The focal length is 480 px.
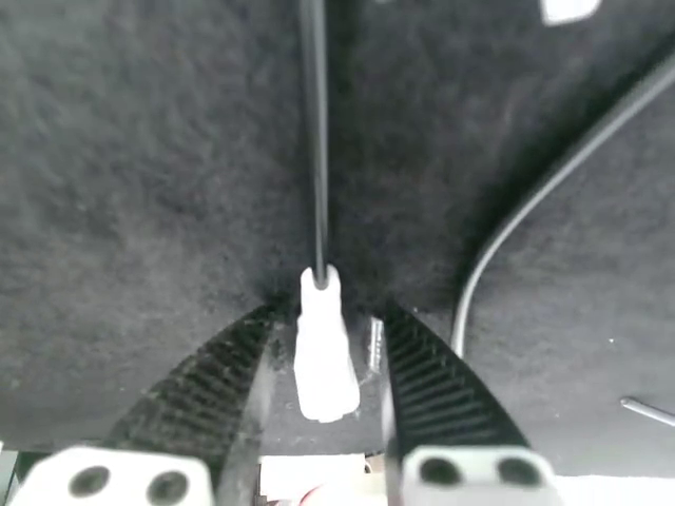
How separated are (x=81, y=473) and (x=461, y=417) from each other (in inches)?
2.53

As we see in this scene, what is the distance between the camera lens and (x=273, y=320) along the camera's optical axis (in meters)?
0.112

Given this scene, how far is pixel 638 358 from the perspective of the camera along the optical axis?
159 millimetres

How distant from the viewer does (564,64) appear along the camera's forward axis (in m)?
0.062

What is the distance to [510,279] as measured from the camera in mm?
109

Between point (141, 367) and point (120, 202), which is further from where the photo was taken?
point (141, 367)

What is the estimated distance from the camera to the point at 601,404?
0.674ft

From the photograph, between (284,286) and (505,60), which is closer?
(505,60)

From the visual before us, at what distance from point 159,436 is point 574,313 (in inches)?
4.08

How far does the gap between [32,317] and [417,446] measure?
9.3 centimetres

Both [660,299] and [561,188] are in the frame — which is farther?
[660,299]

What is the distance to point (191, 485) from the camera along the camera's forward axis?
7.3cm

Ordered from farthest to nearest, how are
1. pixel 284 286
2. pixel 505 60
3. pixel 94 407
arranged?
pixel 94 407
pixel 284 286
pixel 505 60

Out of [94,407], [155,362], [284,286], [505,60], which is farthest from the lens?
[94,407]

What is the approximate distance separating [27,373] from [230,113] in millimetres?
125

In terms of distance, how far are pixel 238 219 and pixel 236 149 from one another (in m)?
0.018

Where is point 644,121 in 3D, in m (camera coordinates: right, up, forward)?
(0.046, 0.018, 0.071)

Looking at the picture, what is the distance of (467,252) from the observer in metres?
0.099

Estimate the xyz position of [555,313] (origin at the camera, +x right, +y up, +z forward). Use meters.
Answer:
(0.058, -0.018, 0.125)

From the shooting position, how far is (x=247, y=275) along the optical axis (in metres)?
0.103

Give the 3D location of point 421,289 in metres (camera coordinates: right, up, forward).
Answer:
(0.021, -0.010, 0.112)

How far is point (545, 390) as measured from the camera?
0.183m

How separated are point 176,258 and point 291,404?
102 millimetres
